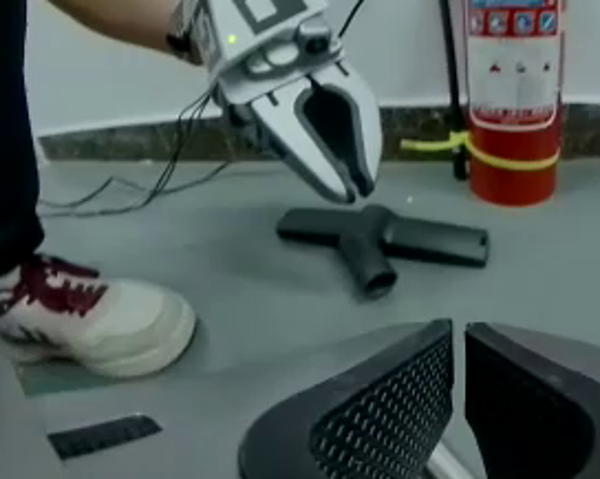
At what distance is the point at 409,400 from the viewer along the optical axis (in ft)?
0.298

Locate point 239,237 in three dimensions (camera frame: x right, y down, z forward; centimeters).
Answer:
(-8.3, -0.2, 50.0)

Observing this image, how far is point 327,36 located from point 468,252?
0.255m

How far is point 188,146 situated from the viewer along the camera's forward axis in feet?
2.419

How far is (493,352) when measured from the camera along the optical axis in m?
0.085

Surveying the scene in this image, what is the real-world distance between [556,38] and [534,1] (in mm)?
54

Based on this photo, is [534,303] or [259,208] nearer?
[534,303]

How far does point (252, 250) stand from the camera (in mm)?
469

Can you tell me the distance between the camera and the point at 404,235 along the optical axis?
0.363 m

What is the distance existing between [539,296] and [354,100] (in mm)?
259

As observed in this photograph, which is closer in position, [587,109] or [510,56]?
[510,56]

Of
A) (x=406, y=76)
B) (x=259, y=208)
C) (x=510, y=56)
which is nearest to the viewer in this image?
(x=510, y=56)

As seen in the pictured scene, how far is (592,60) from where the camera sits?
304mm

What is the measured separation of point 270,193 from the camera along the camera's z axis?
578mm

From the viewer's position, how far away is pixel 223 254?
0.479 m

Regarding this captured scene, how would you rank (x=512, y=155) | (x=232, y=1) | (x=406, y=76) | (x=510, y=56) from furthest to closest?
(x=406, y=76), (x=512, y=155), (x=510, y=56), (x=232, y=1)

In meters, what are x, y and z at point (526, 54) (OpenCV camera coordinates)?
(0.224, -0.193, 0.255)

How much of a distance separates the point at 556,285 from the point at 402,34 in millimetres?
410

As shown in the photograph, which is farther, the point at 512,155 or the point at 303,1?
the point at 512,155

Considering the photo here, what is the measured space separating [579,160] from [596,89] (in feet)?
0.417

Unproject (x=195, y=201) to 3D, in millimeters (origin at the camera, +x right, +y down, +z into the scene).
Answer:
(-181, -59, 619)

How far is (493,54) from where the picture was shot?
279mm

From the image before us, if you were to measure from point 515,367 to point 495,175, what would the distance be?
0.372m
